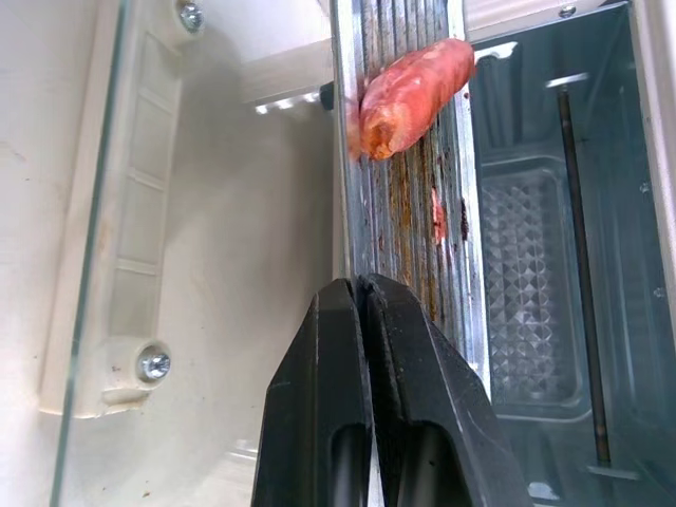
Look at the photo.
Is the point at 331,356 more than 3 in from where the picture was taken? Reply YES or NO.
NO.
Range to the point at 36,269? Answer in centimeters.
About 13.4 cm.
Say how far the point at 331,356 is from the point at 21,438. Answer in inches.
About 4.7 in.
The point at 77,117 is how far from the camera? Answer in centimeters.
About 15.0 cm.
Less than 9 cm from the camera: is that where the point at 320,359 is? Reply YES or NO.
YES.
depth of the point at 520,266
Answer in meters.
About 0.374 m.
